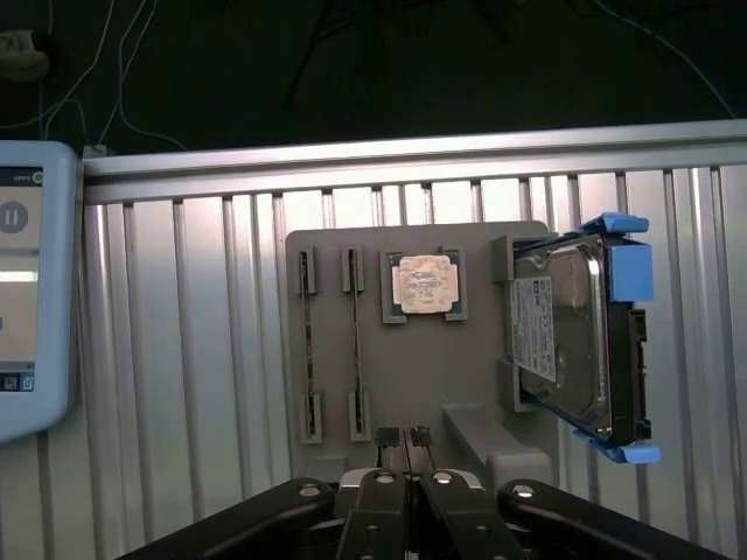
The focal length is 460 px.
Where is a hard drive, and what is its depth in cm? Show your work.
Pixel: (579, 337)
Opposite edges: (573, 236), (583, 430)
Size in pixels = √((583 - 573)² + (430 - 236)²) = 194 px
Real size ≈ 10.2 cm
Depth = focal length · real size / size in pixels = 460 · 10.2 / 194 = 24.2 cm
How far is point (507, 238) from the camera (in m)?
0.33
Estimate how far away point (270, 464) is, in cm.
36.2
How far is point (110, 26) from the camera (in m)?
1.25
